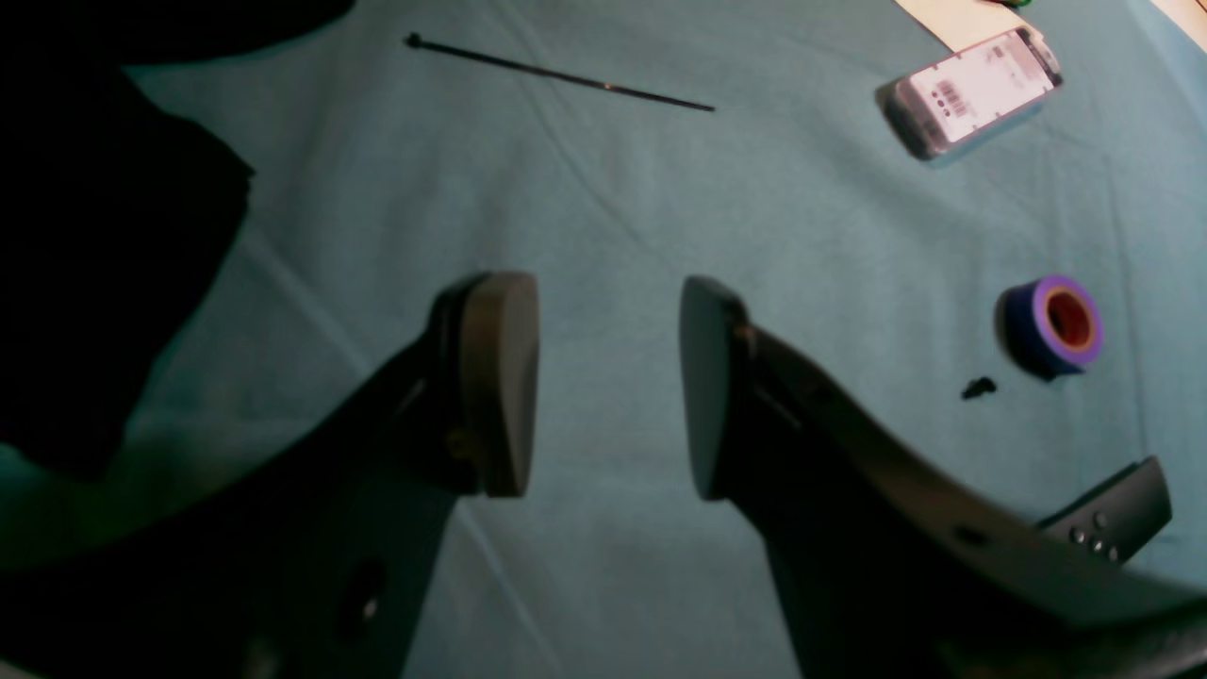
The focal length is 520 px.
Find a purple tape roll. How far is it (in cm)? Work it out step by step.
Location: (1053, 323)
Endpoints: (1047, 276), (1058, 373)
Size in pixels = √((1058 - 1047)² + (373 - 276)²) = 98 px
Physical size ≈ 5.3 cm
Depth = focal length · physical size / size in pixels = 520 · 5.3 / 98 = 28.1 cm
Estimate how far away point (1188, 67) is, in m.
0.40
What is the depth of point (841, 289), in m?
0.26
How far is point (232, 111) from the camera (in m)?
0.20
